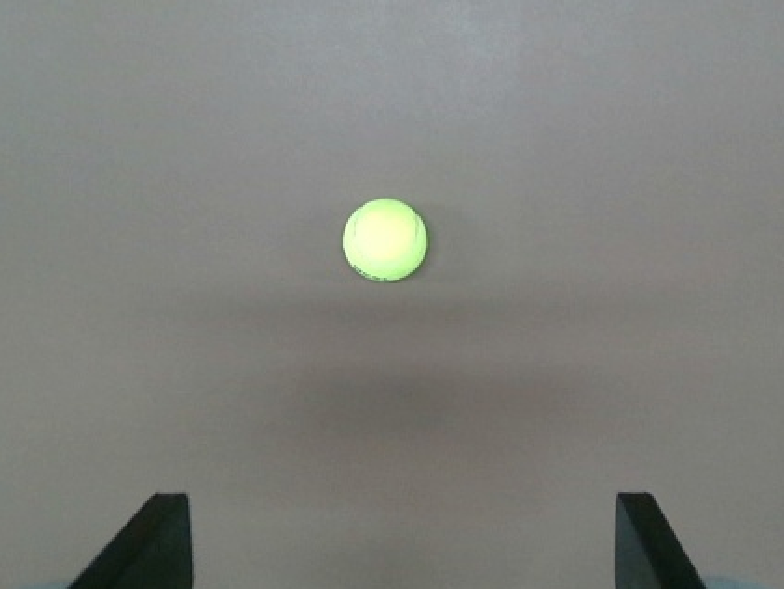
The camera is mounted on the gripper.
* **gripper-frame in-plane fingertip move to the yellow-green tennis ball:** 4 centimeters to the left and 2 centimeters up
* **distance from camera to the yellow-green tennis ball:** 56 centimeters
